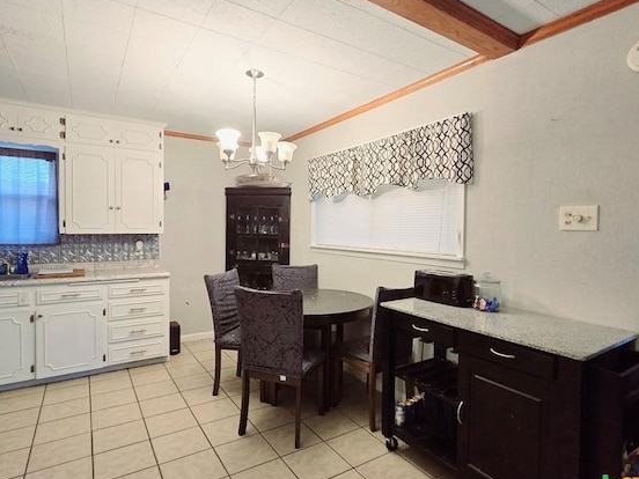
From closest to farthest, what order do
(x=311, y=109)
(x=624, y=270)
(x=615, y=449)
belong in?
(x=615, y=449) → (x=624, y=270) → (x=311, y=109)

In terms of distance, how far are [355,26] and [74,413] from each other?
3.26m

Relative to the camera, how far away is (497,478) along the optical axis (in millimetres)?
1635

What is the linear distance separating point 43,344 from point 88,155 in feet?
5.77

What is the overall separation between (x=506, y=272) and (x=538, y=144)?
2.59 ft

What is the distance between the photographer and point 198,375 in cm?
338

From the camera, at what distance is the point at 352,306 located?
273 cm

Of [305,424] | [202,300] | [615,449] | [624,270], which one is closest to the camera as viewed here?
[615,449]

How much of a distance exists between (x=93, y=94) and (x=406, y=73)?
2.63 metres

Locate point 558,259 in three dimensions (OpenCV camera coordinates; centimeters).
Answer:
(133, 11, 192)

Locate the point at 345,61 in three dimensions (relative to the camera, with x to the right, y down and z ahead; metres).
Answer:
(0.18, -1.22, 2.39)

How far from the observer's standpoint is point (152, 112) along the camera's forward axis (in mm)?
3547

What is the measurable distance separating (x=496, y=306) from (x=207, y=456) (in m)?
1.94

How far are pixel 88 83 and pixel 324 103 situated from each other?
1.92 metres

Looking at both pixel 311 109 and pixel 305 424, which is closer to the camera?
pixel 305 424

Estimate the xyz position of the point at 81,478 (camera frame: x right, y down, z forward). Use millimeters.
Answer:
(-1285, 1293, 1995)

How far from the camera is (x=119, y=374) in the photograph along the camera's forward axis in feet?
11.2

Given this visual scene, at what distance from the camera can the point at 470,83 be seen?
2362 millimetres

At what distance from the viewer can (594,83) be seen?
69.3 inches

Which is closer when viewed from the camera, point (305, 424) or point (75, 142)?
point (305, 424)

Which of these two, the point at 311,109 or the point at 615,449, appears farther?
the point at 311,109

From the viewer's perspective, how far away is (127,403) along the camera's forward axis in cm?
285

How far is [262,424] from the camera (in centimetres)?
253
